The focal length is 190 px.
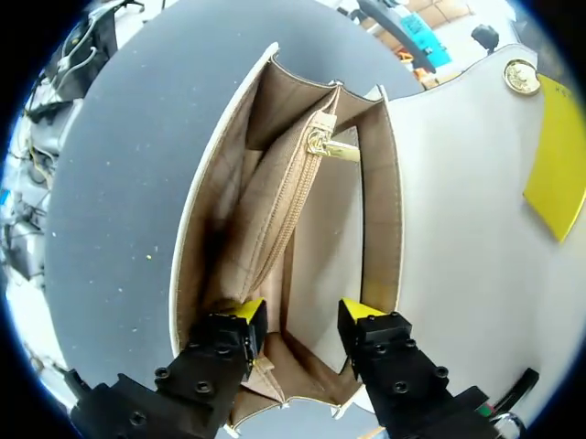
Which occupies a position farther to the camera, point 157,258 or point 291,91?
point 157,258

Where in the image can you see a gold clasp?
(519,76)

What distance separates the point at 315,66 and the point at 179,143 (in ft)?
0.707

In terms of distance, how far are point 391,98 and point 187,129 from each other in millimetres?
382

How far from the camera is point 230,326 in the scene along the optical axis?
0.072 m

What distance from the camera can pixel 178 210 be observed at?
135mm

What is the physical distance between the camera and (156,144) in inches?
4.75

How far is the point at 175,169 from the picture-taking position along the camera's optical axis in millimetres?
132

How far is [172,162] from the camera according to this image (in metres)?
0.130

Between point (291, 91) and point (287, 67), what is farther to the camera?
point (287, 67)

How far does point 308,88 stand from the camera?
7.0 cm

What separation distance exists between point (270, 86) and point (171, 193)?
118mm

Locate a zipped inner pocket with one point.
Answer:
(290,198)

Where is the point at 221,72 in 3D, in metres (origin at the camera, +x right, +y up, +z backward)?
(-0.088, 0.166, -0.145)

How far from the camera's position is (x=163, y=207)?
128 millimetres

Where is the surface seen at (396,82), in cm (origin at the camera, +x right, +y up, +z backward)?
(22.4, 35.0, -33.3)

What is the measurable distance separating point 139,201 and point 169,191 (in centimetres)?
2.9

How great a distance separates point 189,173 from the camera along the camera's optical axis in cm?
13.9

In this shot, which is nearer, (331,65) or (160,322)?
(160,322)
